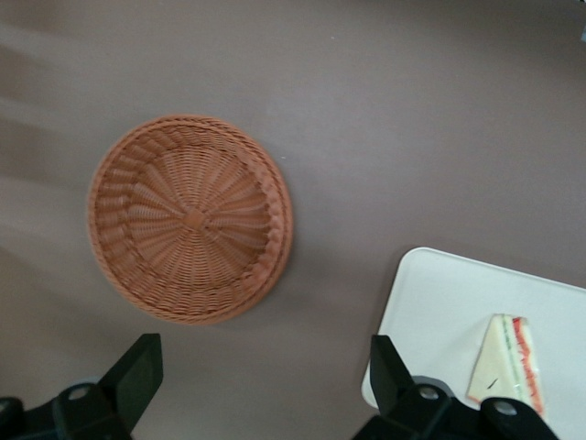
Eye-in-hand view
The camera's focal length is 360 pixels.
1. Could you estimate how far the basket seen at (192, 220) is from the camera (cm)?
53.1cm
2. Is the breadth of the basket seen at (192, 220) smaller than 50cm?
Yes
